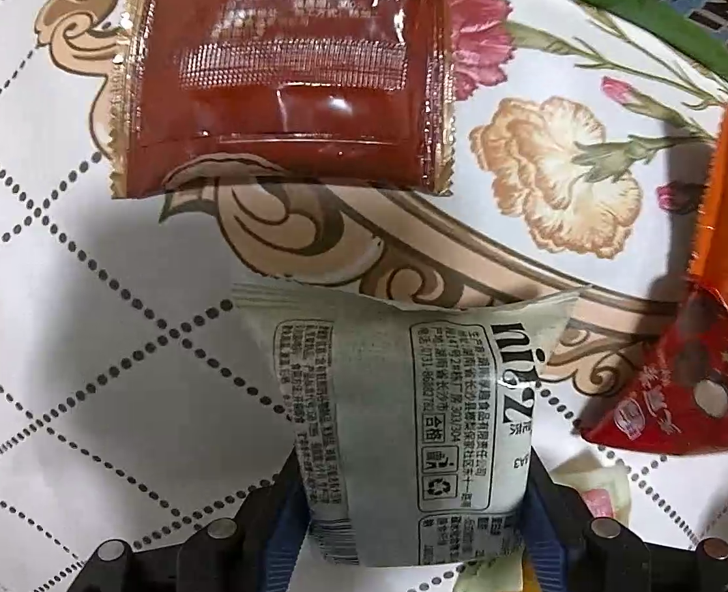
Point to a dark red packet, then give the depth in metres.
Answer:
(285, 79), 0.085 metres

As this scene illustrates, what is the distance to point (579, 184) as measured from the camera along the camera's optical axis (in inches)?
3.58

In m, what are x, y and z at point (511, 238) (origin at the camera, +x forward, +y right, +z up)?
(0.094, 0.036, 0.015)

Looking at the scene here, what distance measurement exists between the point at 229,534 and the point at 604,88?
143mm

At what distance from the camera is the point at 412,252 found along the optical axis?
0.095m

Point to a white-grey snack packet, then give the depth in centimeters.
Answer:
[408,412], 7.5 centimeters

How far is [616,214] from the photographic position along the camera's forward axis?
9.1cm

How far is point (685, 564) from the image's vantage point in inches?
1.72

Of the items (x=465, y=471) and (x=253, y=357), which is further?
(x=253, y=357)

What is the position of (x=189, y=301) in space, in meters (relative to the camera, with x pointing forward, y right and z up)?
(0.095, -0.044, 0.000)

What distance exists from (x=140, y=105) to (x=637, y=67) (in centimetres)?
13.9

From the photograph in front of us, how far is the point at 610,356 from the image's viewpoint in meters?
0.096

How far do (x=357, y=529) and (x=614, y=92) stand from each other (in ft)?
0.442

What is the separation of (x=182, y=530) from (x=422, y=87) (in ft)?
0.452

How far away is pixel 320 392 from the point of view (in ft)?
0.250

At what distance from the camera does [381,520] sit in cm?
8.0

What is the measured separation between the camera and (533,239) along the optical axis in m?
0.093
